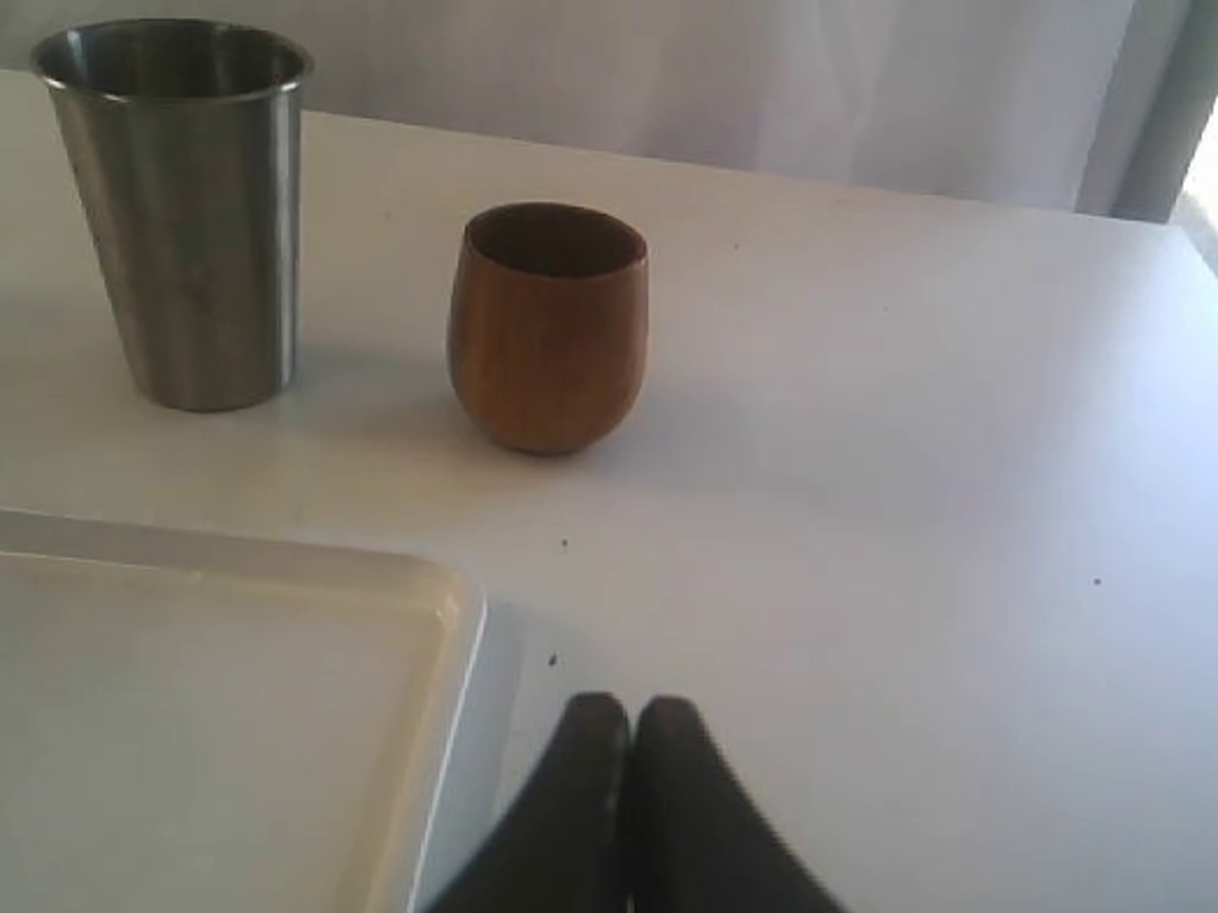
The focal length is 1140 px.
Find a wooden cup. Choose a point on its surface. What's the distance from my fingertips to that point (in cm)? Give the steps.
Where the fingertips would meet: pixel (634, 824), depth: about 12.0 cm
Wooden cup: pixel (549, 326), depth: about 39.5 cm
Forward = object depth - fingertip depth = 39.5 - 12.0 = 27.5 cm
Right of the fingertips: about -2.6 cm
Down from the fingertips: about -9.5 cm
Distance = sqrt(forward^2 + right^2 + down^2) = sqrt(27.5^2 + (-2.6)^2 + (-9.5)^2) = 29.2 cm
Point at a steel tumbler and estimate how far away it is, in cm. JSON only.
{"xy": [175, 210], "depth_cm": 38.2}
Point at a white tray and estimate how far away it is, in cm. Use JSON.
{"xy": [452, 607], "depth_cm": 36.1}
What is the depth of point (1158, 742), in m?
0.344
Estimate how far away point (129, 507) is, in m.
0.395
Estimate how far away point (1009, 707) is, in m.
0.351
